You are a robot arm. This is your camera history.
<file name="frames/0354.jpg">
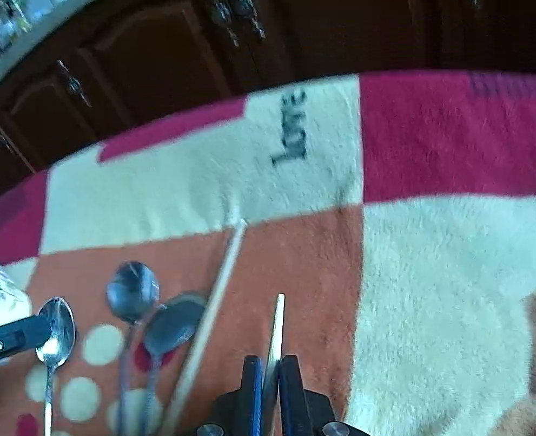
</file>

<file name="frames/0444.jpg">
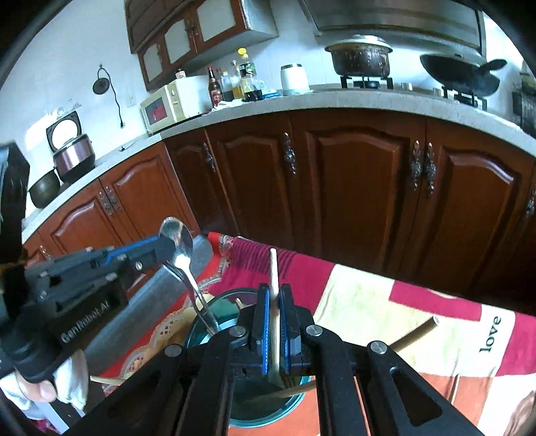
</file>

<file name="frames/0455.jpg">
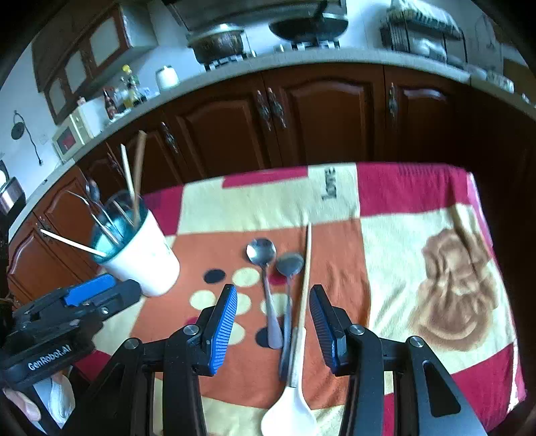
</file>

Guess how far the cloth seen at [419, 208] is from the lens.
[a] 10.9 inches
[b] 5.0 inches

a

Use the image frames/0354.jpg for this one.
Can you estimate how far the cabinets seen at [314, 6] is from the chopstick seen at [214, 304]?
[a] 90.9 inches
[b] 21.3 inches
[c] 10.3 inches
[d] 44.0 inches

b

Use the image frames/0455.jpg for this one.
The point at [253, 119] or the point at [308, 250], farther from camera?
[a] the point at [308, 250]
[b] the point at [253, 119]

b

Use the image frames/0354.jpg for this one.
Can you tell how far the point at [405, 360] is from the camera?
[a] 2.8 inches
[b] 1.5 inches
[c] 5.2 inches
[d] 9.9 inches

c

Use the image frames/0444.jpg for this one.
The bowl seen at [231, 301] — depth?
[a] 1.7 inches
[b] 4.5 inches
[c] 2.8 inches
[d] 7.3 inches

d

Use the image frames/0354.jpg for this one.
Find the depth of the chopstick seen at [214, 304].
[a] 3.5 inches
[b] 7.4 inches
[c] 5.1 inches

b

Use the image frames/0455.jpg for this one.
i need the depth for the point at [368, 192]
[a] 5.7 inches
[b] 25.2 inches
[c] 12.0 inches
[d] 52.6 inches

c

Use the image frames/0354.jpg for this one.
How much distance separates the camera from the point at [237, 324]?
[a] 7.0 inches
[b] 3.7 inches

a

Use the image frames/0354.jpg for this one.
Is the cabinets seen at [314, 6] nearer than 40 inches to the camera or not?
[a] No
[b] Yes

b

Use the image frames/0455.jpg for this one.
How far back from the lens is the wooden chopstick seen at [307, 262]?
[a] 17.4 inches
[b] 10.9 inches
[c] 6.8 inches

b

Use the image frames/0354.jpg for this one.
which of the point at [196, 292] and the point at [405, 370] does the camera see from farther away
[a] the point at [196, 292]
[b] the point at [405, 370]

a

